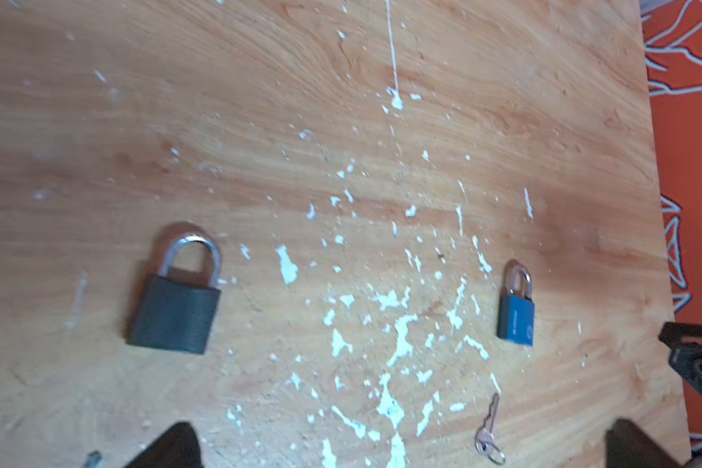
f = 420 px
After the wrist spins the camera half a turn around its viewing axis, where would the blue padlock near (515, 312) be relative to the small dark padlock near (172, 324): left or right?
A) left
B) right
A) left
Panning a tight window horizontally from the small dark padlock near (172, 324) toward the blue padlock near (515, 312): is that a pan to the left or right?
A) right
B) left
A) right
Is `depth(the blue padlock near (515, 312)) - depth(the small dark padlock near (172, 324))` positive or negative?
A) positive
B) negative
A) positive
